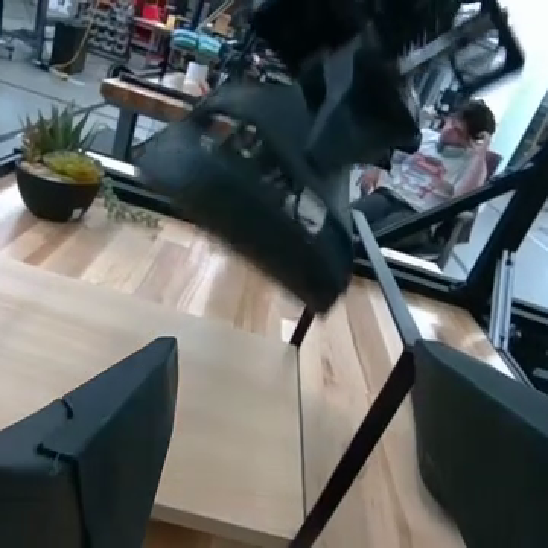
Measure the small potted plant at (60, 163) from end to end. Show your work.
Real size: about 14.8 cm
Edges: (60, 108), (60, 221)
Size in pixels = 221 - 108 = 113 px
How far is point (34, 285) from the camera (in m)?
0.405
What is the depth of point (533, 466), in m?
0.066
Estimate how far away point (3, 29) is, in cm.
480.0
